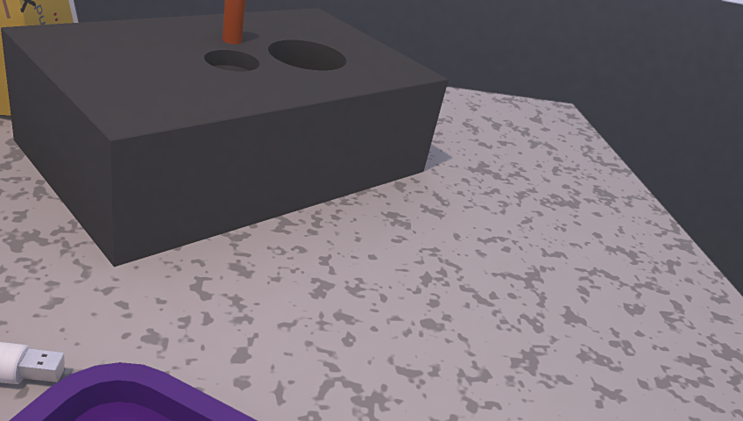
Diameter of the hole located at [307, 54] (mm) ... 44
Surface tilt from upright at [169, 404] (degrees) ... 0
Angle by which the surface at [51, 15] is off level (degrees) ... 80
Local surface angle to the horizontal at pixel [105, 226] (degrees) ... 90
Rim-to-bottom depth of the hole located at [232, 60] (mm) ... 9
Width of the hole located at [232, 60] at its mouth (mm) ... 28
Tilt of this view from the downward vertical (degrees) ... 58
